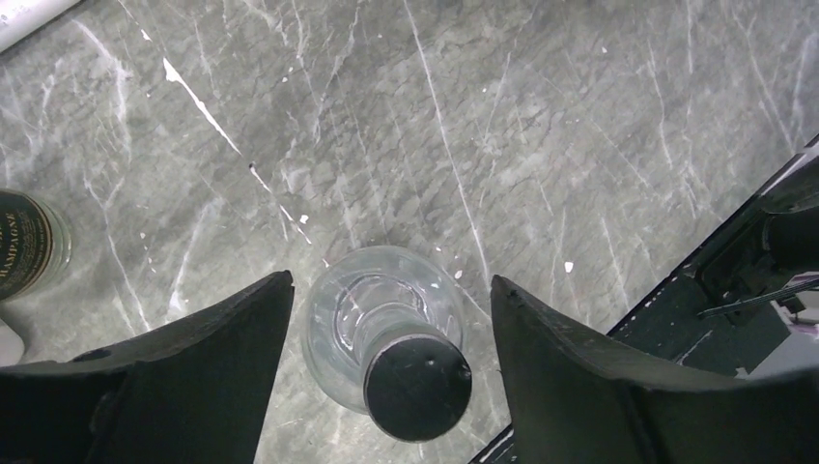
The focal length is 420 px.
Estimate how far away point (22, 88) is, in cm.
32.7
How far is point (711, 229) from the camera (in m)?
0.416
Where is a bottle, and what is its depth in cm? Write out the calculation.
Location: (35, 237)
Edges: (35, 199), (35, 289)
Size in pixels = 289 - 199 = 90 px
Physical size ~ 6.4 cm
Distance = focal length * physical size / size in pixels = 420 * 6.4 / 90 = 29.9 cm
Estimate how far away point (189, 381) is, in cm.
8.0
